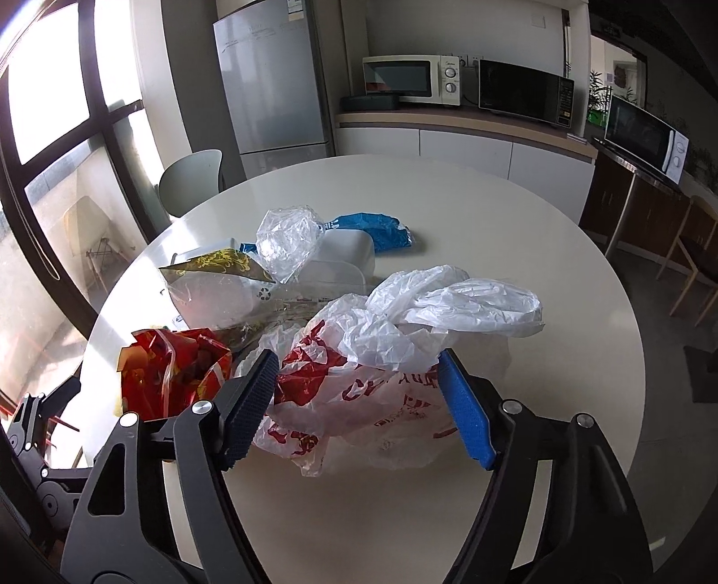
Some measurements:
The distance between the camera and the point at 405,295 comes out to 126mm.
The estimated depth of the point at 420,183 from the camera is 460mm.
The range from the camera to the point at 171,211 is 1008mm.
